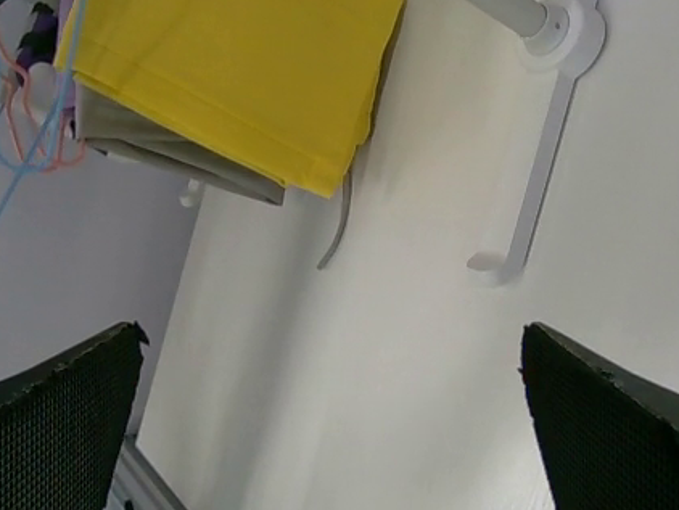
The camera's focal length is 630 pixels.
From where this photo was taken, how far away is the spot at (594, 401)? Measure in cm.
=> 10.7 cm.
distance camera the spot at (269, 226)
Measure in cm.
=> 71.7 cm.
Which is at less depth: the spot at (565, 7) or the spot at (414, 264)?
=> The spot at (565, 7).
